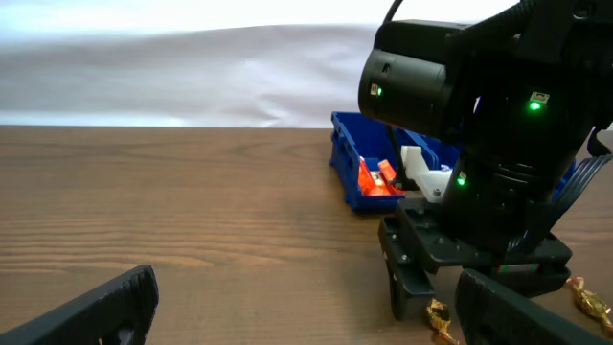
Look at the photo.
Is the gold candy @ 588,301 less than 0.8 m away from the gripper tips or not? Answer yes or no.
yes
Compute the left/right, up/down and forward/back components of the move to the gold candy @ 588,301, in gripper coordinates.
right: 0.265 m; down: 0.166 m; forward: 0.155 m
